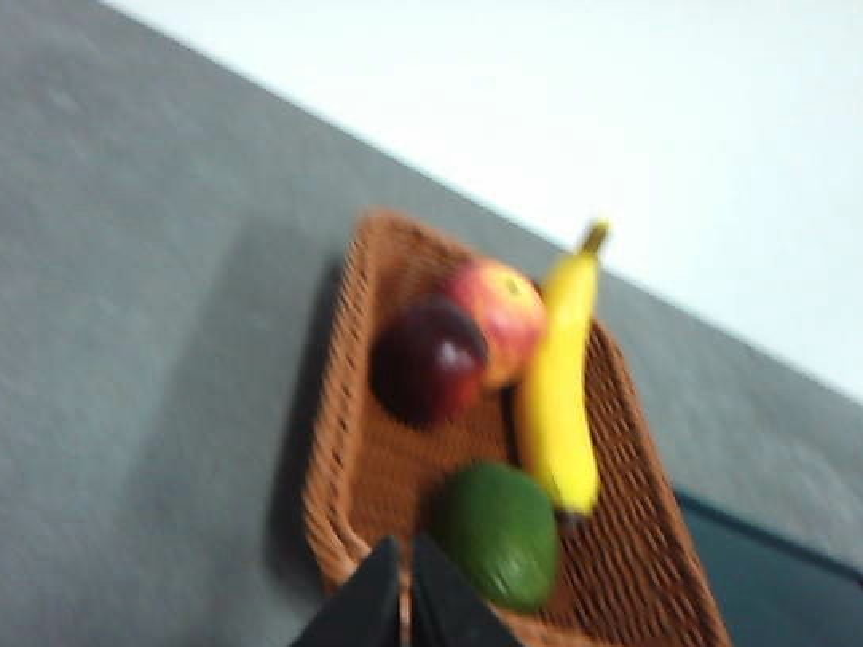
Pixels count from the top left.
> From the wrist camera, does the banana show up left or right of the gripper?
Right
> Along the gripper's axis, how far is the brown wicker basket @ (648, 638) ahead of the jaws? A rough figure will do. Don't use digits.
One hundred sixty-one millimetres
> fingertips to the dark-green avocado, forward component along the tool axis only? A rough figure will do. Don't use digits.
One hundred forty-seven millimetres
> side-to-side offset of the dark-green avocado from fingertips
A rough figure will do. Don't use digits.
Right: thirty-six millimetres
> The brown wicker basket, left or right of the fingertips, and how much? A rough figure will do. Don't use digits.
Right: one hundred eight millimetres
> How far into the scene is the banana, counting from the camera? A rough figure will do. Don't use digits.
Four hundred sixteen millimetres
